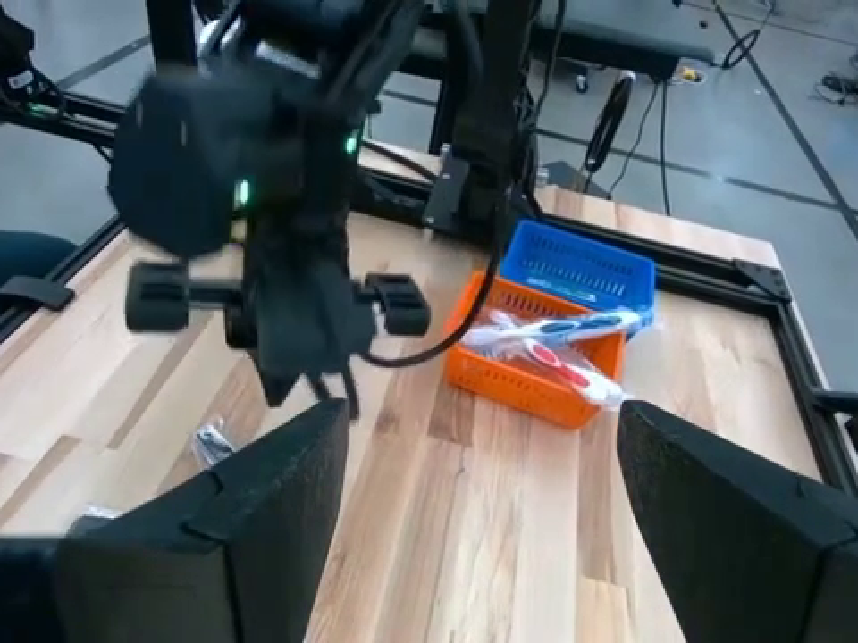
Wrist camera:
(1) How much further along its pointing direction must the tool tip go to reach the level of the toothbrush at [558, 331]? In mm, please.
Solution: 380 mm.
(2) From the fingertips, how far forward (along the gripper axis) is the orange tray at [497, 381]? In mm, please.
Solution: Still 352 mm.
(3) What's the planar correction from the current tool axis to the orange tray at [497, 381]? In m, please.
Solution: It's 0.046 m right and 0.165 m down.
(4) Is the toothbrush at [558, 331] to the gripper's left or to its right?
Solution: From what I can see, right.
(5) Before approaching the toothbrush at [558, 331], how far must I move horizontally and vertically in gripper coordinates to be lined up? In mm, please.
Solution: Move 101 mm right and 130 mm down.
